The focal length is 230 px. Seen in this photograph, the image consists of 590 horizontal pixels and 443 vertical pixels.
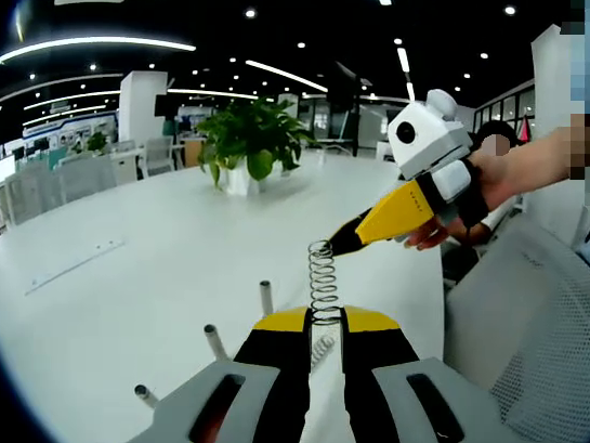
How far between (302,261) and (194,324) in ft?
0.66

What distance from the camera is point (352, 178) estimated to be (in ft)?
3.21

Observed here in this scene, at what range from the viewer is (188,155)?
3856mm

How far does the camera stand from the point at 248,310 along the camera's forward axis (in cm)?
26.8

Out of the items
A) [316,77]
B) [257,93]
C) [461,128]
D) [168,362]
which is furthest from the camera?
[257,93]

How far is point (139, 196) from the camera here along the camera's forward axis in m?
0.69

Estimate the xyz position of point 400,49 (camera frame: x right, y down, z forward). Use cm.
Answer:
(187.5, -321.6, 304.9)

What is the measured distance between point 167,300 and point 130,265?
13.1 centimetres

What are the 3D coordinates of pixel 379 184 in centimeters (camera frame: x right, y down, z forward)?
(34.7, -15.1, 89.3)

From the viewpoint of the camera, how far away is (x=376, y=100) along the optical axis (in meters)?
5.05

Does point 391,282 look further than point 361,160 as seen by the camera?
No

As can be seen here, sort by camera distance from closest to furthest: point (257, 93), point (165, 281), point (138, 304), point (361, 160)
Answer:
point (138, 304), point (165, 281), point (361, 160), point (257, 93)

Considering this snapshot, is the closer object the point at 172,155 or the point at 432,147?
the point at 432,147

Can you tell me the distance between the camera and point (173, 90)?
4.47m

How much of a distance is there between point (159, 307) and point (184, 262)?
110 millimetres

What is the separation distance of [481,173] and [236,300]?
0.33m

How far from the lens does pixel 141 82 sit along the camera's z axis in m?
3.44

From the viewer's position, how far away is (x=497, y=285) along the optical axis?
17.5cm

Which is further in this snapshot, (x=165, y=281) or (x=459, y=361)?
(x=165, y=281)

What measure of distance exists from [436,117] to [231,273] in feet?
1.09

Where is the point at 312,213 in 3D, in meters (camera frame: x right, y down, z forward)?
(0.043, -0.019, 0.570)

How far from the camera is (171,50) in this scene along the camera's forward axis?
3203 millimetres
